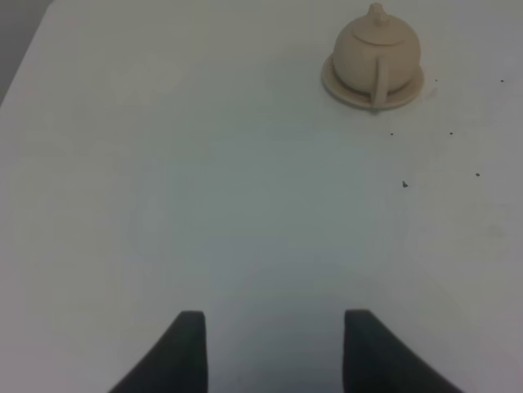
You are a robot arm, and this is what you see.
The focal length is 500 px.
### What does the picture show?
A beige, rounded vessel with a handle and a knob on top sits on a matching round base on a pale surface, with two dark gripper fingers in the foreground.

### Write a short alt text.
A beige handled pot on a pale, mostly empty surface, seen from a gripper's camera.

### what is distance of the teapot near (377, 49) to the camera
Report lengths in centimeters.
47.7 cm

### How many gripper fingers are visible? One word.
Two

